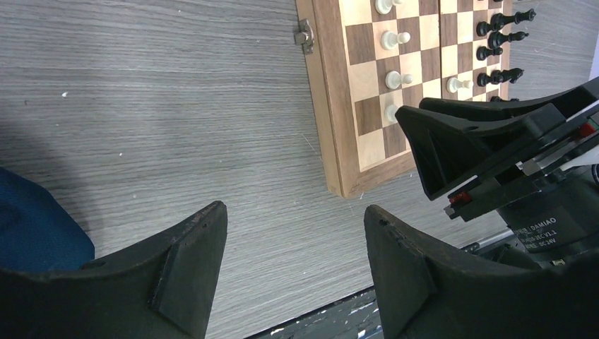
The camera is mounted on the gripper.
How much approach distance remains between the fingertips and the white pawn at pixel (392, 39)? Tell me briefly.
=> 173 millimetres in the pointing direction.
From the jaws, how far left or right is the board at pixel (456, 42)? Tell me briefly.
=> Something like 168 millimetres right.
Which way is the cream-white pawn at pixel (454, 84), left or right of the gripper jaws? Tell me briefly.
=> From what I can see, right.
